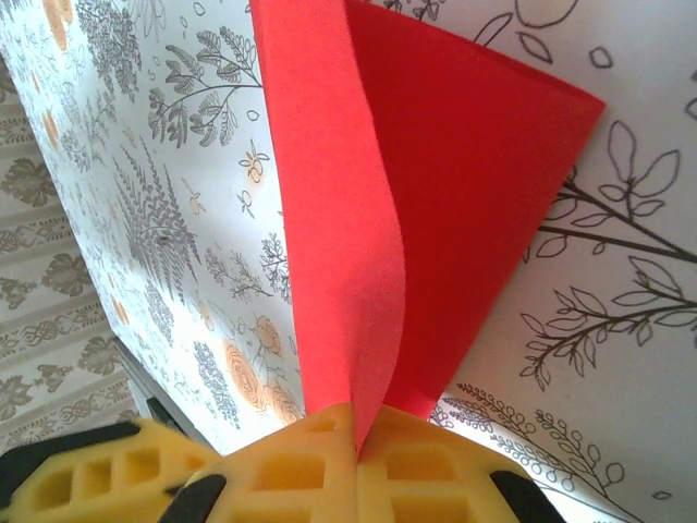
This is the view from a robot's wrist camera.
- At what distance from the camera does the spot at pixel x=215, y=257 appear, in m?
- 0.188 metres
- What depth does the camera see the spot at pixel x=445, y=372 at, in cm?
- 9.3 centimetres
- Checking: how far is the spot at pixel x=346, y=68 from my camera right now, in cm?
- 7.2 centimetres
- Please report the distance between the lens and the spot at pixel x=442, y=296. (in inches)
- 3.1 inches
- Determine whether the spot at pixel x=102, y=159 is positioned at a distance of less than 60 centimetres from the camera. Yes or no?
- Yes
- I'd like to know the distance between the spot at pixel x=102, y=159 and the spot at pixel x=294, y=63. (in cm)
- 26.7 centimetres
